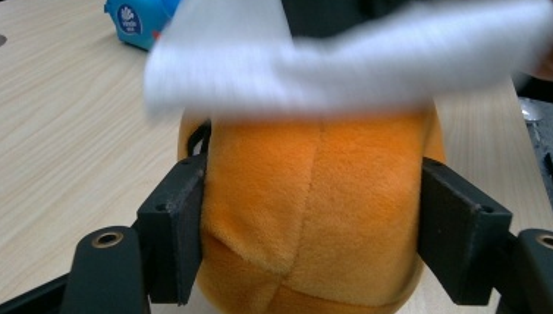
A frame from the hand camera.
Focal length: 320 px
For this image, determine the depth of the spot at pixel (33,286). 15.4cm.
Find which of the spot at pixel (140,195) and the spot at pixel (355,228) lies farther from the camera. The spot at pixel (140,195).
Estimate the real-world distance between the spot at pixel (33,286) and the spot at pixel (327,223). 16.1cm.
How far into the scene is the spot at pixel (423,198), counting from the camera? 8.6cm.
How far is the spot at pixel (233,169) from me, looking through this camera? 7.7cm.
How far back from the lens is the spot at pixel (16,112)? 24.7cm.
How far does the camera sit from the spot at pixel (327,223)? 7.1cm.
